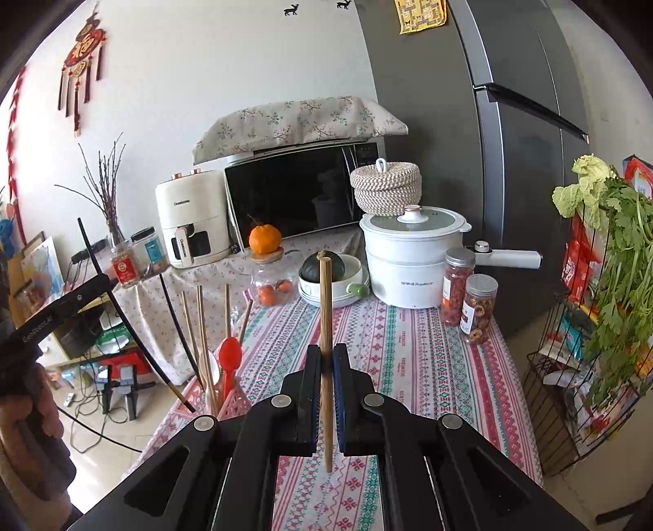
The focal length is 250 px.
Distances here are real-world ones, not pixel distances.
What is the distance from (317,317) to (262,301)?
15.6 cm

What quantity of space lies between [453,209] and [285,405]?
755 millimetres

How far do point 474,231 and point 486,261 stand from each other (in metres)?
0.18

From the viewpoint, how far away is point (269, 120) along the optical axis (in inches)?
20.79

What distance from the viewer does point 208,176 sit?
63.8cm

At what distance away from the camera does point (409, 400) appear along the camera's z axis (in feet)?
1.09

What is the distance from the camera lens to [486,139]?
0.44 metres

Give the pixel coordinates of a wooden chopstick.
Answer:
[326, 326]

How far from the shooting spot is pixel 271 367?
43.5 cm

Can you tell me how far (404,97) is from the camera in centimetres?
66.1

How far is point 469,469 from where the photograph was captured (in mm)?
46

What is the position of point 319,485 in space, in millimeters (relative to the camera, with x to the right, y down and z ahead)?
(-11, 240, 236)

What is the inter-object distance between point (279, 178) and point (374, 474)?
672mm

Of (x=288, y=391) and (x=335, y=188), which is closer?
(x=288, y=391)

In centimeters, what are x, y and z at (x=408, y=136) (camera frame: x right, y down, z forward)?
(28.3, -53.2, 74.1)

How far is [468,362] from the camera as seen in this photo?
365 mm

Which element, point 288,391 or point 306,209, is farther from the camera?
point 306,209

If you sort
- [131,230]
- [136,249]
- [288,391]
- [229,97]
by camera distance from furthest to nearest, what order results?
[131,230] → [229,97] → [136,249] → [288,391]
